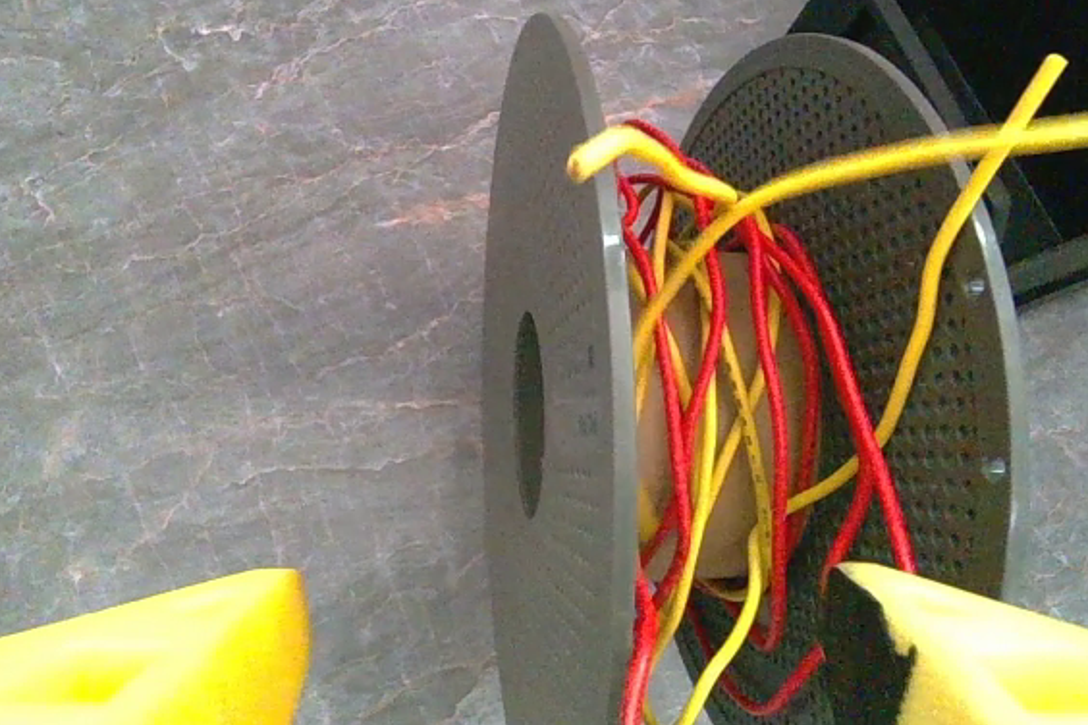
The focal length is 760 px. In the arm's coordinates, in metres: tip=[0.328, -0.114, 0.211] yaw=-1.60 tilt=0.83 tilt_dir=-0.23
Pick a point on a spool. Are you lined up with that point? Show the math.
Spool: at (811, 97)
Where the gripper would land, going straight down: (446, 609)
Gap right in the picture ≈ 0.068 m
Gap up in the picture ≈ 0.110 m
Picture right, in the arm's axes = (cos(yaw), sin(yaw)) = (cos(-1.60), sin(-1.60)) = (-0.029, -1.000)
Picture up, in the arm's axes = (-sin(yaw), cos(yaw)) = (1.000, -0.029)
Move = gap right · picture right + gap up · picture up = 0.068 · (-0.029, -1.000) + 0.110 · (1.000, -0.029) = (0.108, -0.071) m
Goal = tip + move = (0.328, -0.114) + (0.108, -0.071) = (0.436, -0.185) m
Length of the move = √(0.108² + (-0.071)²) = 0.129 m
Lined up (within 0.02 m)? 0.129 ≥ 0.02, so no
